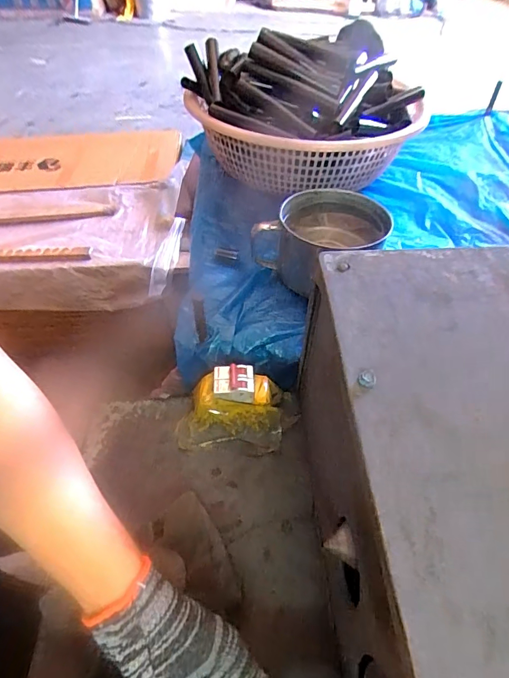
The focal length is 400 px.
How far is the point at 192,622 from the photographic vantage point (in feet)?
0.90

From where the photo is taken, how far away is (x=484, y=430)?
0.780 feet

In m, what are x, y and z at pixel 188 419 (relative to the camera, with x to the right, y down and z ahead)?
(-0.080, 0.098, 0.487)

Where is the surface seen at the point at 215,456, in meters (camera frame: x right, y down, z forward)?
(-0.044, 0.136, 0.464)

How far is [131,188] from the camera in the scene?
140.2cm

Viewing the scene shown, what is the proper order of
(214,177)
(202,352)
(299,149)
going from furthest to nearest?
1. (214,177)
2. (299,149)
3. (202,352)

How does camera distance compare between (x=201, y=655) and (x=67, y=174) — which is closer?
(x=201, y=655)

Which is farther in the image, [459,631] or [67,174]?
[67,174]

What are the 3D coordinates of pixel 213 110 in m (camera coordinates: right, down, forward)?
(-0.062, -0.348, 0.611)

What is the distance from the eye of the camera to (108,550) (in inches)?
11.19

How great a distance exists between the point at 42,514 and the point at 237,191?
1.986 feet

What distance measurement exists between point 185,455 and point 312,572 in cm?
18.0

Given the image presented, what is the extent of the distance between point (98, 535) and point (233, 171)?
0.60 m

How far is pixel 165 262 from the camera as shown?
118.9 centimetres

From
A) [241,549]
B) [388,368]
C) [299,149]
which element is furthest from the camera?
[299,149]

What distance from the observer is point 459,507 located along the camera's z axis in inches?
8.36

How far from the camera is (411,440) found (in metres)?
0.24

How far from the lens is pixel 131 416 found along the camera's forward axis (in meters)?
0.50

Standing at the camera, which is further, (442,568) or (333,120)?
(333,120)

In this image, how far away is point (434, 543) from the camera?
20.3 cm

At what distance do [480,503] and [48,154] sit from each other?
187.8 centimetres

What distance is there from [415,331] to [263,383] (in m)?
0.23

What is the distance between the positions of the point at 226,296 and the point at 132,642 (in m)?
0.38
